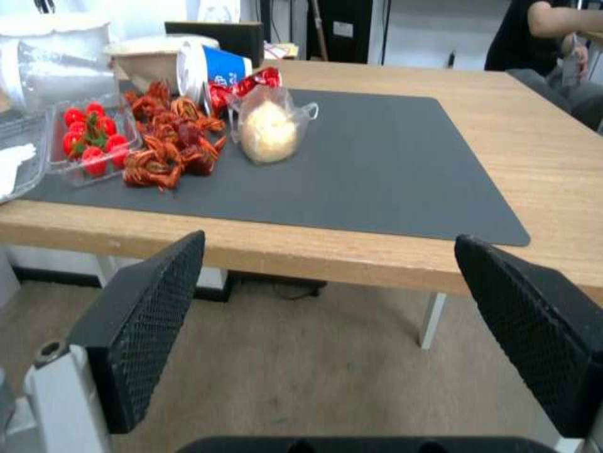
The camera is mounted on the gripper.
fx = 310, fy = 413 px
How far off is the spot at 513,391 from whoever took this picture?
About 100.5 cm.
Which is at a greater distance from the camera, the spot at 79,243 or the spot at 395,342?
The spot at 395,342.
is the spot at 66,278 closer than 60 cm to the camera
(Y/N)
N.
